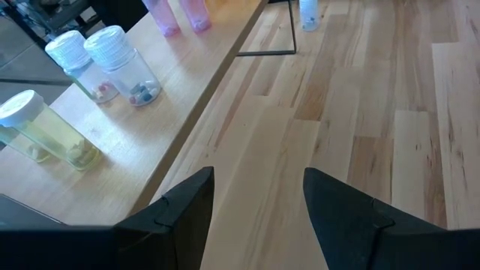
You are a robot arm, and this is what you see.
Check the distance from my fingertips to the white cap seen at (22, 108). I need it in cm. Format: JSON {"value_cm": 15}
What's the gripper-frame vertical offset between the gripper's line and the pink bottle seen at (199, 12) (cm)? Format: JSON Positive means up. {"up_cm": 9}
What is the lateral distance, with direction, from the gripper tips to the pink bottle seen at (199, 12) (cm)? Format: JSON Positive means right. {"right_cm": -6}
